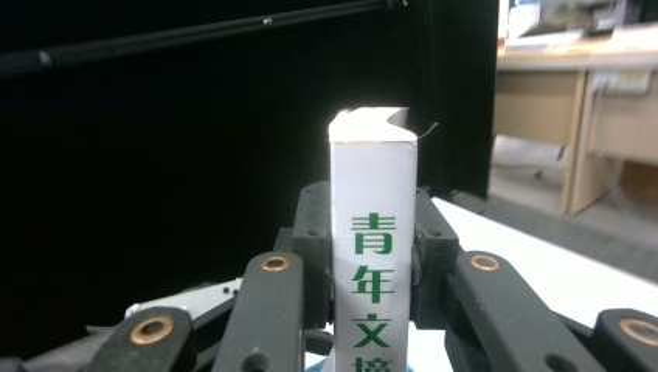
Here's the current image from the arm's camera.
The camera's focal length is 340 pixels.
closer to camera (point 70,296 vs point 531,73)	Point 70,296.
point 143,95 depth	103 cm.
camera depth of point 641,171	151 cm.
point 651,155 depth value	125 cm.
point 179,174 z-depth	114 cm.
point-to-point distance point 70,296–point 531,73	197 cm.
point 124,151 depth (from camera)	105 cm.
